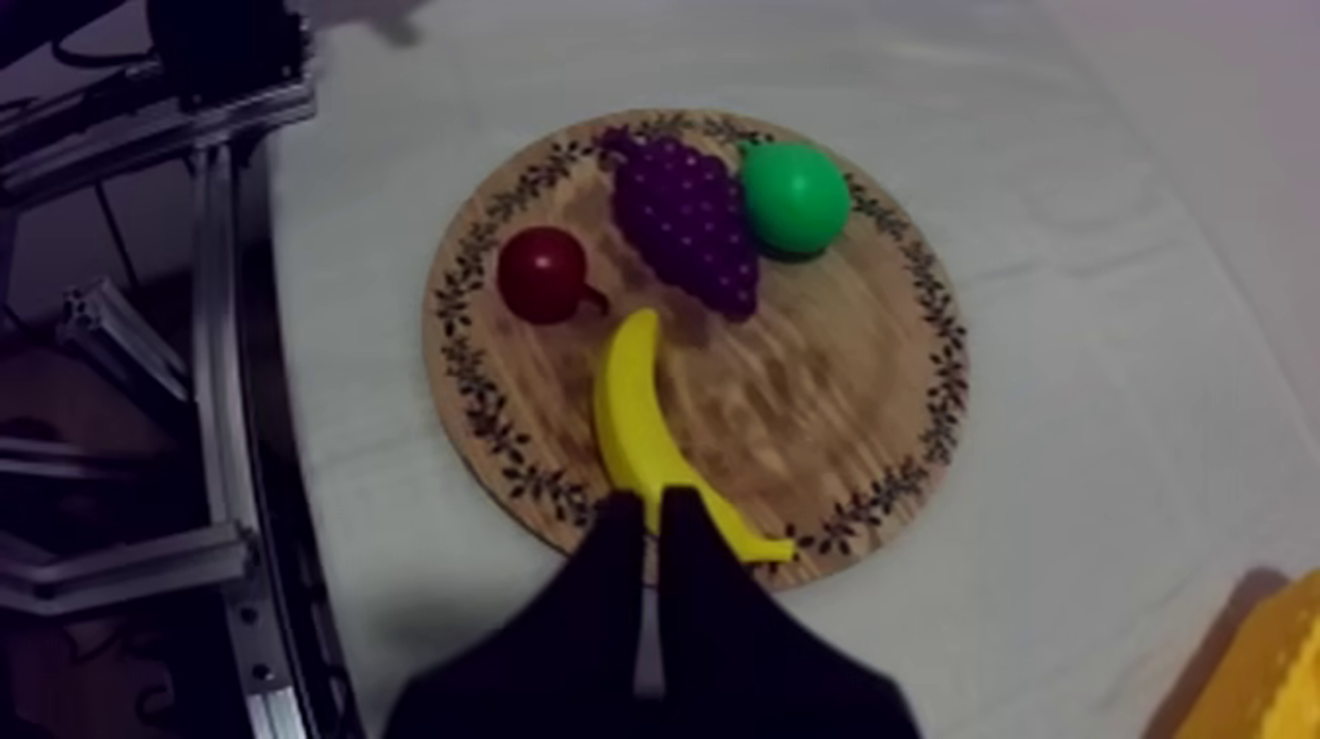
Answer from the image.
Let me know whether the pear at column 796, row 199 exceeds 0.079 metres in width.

no

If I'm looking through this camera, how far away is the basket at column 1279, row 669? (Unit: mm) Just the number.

278

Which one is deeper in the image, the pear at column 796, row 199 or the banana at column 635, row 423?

pear

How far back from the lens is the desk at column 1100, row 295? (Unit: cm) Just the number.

47.4

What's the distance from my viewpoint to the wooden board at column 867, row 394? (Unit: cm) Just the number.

40.8

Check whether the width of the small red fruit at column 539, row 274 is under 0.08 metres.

yes

